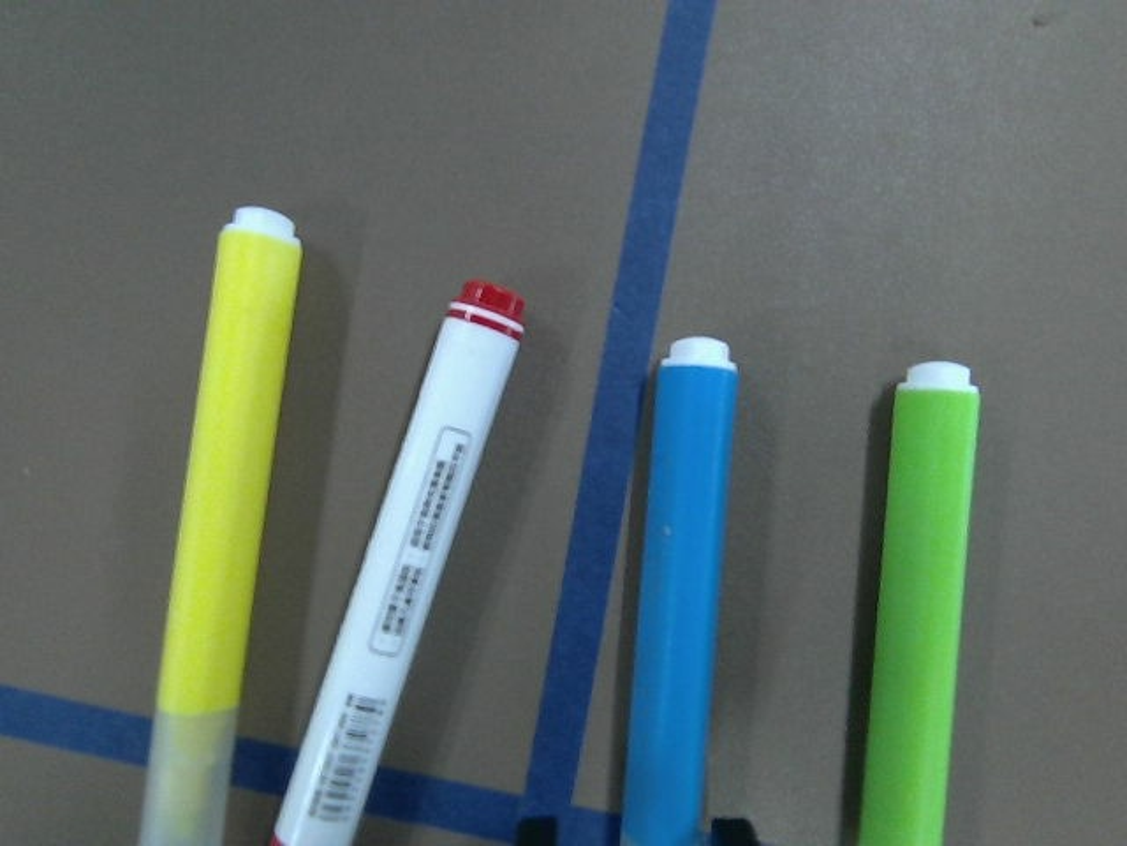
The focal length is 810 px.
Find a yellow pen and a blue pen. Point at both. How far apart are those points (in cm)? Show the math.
Yellow pen: at (259, 251), depth ~ 15.7 cm
Blue pen: at (694, 406), depth ~ 15.4 cm
Offset in the image plane ~ 8.9 cm
Depth offset = 15.7 - 15.4 = 0.3 cm
Distance = sqrt(offset in the image plane**2 + depth offset**2) = sqrt(8.9**2 + 0.3**2) = 8.9 cm
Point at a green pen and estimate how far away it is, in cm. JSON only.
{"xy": [937, 400], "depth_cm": 15.7}
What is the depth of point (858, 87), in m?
0.173
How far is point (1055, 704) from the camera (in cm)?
16.6
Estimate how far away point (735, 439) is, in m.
0.169
